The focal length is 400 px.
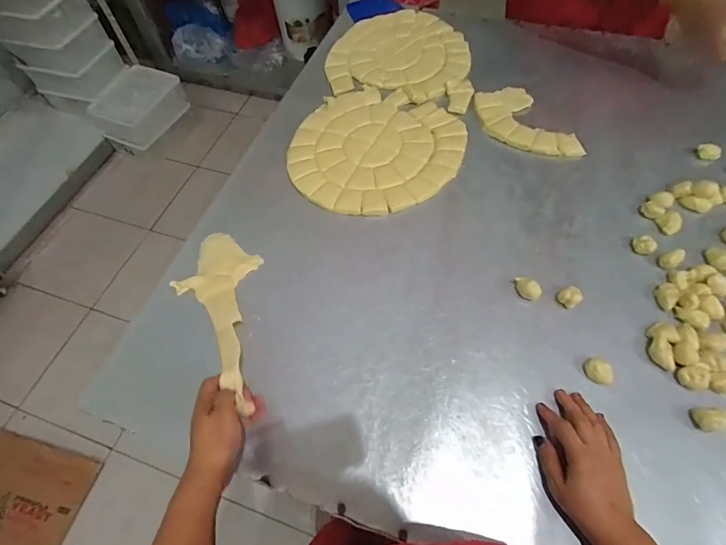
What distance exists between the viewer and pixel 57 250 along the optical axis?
66.37 inches

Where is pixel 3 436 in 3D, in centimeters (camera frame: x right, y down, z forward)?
(-120.6, 55.2, 135.2)

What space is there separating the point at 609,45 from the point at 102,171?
6.978 feet

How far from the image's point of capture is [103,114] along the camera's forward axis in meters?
1.868

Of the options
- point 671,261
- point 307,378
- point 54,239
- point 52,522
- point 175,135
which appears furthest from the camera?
point 175,135

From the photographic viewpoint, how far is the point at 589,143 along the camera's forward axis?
741 mm

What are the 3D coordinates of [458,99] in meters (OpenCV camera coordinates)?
(0.192, -0.346, 0.808)

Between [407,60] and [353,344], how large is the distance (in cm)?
65.4

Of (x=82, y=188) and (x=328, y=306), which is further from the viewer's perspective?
(x=82, y=188)

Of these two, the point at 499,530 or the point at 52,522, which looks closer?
the point at 499,530

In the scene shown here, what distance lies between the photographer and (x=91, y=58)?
195.5 centimetres

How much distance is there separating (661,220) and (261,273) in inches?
25.18

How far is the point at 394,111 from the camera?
811mm

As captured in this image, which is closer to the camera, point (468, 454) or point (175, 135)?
point (468, 454)

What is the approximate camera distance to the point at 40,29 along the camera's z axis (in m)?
1.756

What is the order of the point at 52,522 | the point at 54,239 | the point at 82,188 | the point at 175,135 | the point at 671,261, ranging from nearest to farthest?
the point at 671,261, the point at 52,522, the point at 54,239, the point at 82,188, the point at 175,135

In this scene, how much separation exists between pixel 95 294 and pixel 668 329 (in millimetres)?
1882

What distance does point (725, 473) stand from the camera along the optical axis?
469mm

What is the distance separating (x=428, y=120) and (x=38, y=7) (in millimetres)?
1930

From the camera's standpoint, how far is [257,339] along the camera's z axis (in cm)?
57.6

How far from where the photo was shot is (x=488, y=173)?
0.715 metres

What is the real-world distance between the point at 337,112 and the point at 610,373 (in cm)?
65.5

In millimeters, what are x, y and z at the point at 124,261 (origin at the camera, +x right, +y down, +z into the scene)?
(-1047, -47, 1769)
